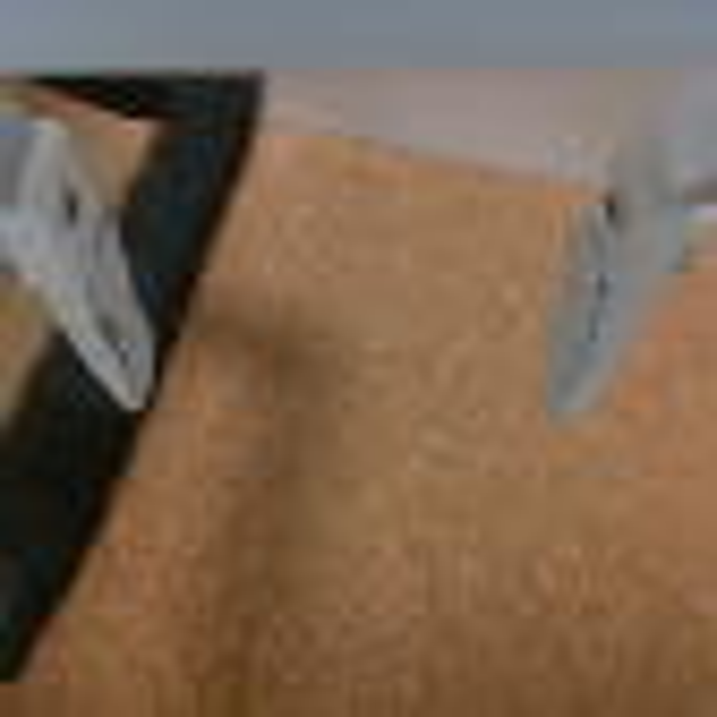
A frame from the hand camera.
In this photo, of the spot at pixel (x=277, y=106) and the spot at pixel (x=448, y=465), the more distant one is the spot at pixel (x=277, y=106).
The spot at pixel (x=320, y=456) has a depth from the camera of forty centimetres.
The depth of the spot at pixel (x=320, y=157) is fifty-two centimetres.
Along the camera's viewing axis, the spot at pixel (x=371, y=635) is thirty-six centimetres out.
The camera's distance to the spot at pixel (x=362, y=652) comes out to thirty-five centimetres.
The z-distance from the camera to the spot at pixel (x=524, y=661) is thirty-six centimetres.
